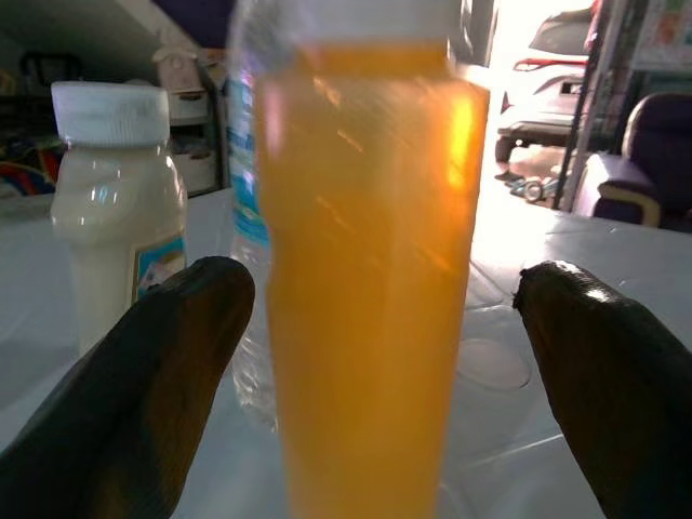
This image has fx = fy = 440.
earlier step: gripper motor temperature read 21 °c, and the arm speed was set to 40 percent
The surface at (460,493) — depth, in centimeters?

Its depth is about 18.8 cm.

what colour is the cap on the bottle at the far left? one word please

white

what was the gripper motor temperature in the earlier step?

it was 21 °c

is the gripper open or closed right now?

the gripper is open.

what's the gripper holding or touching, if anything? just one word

nothing

